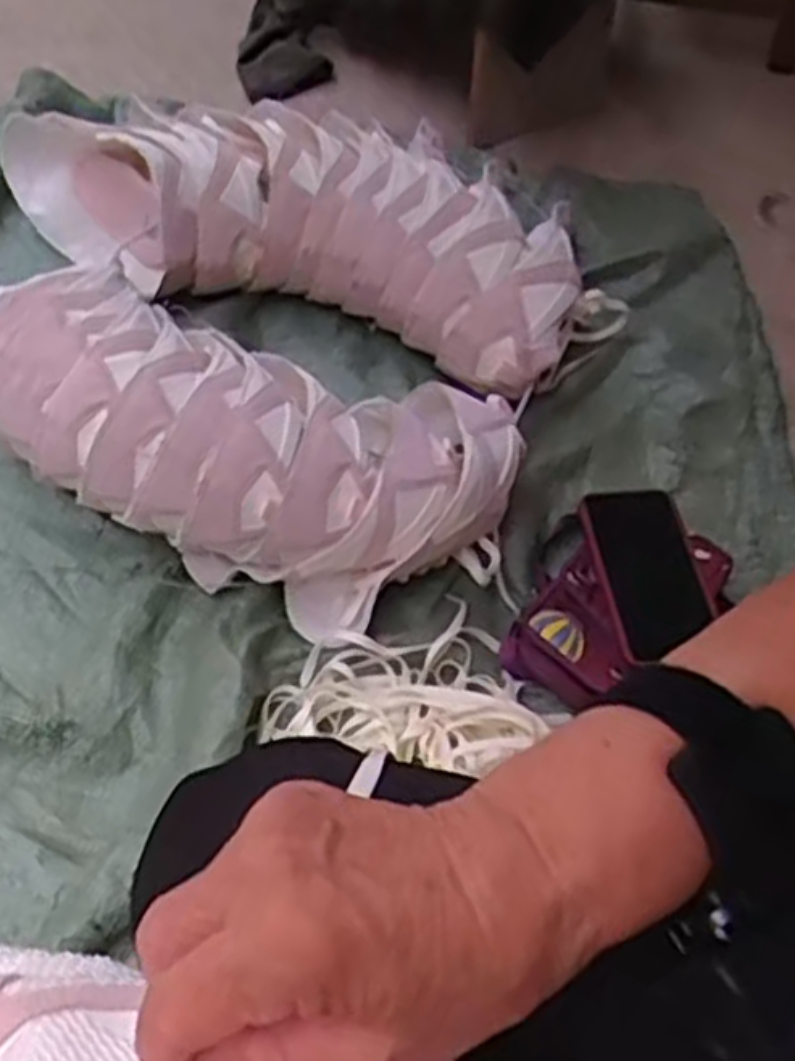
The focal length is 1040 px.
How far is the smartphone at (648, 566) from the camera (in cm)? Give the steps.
Opposite edges: (605, 493), (661, 658)
Physical size across the view: about 14.4 cm
Size in the image = sqrt((661 - 605)^2 + (658 - 493)^2) = 174 px
Distance from the camera = focal length * physical size / size in the image = 1040 * 14.4 / 174 = 86.1 cm
